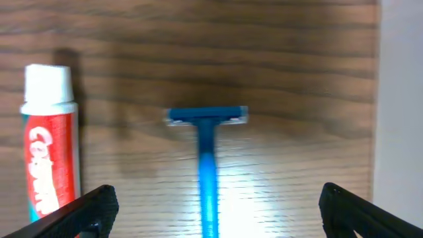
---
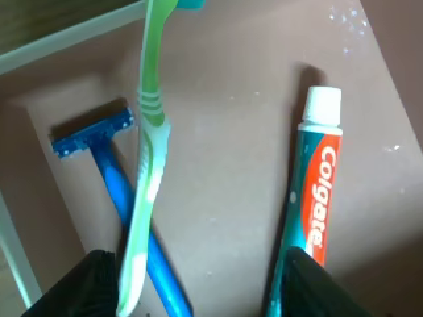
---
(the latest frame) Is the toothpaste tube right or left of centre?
right
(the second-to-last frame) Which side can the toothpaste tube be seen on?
left
